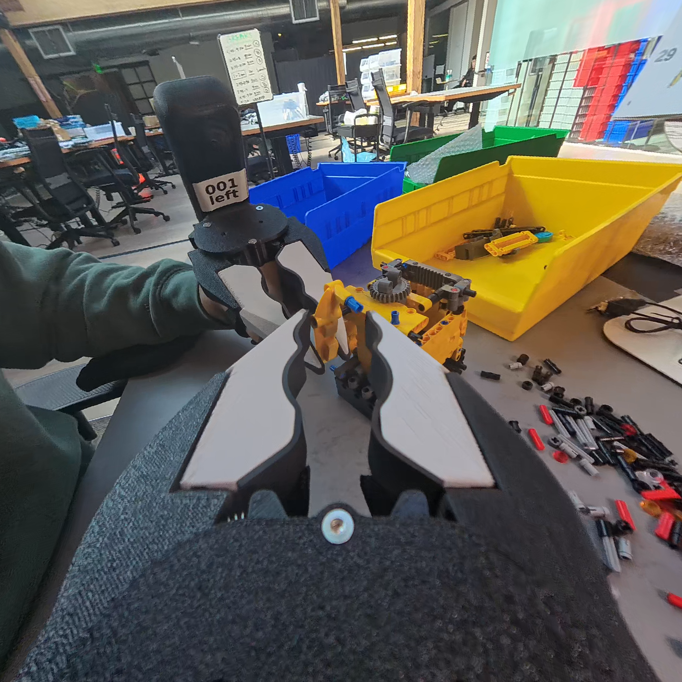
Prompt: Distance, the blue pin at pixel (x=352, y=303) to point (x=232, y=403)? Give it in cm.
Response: 7.6 cm

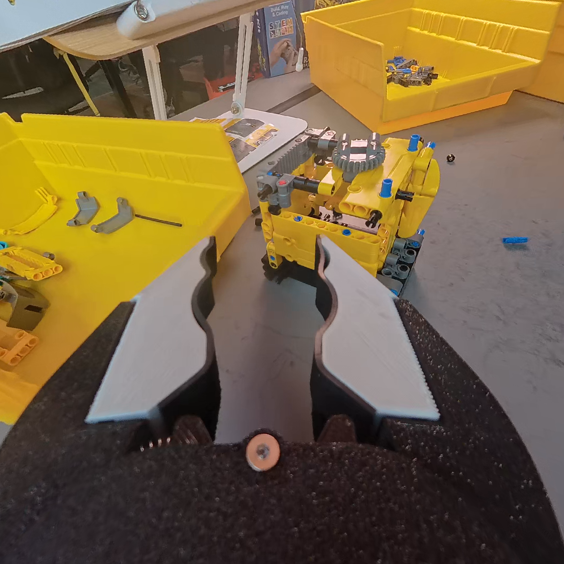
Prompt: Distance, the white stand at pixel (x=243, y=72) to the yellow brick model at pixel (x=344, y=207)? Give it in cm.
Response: 35.9 cm

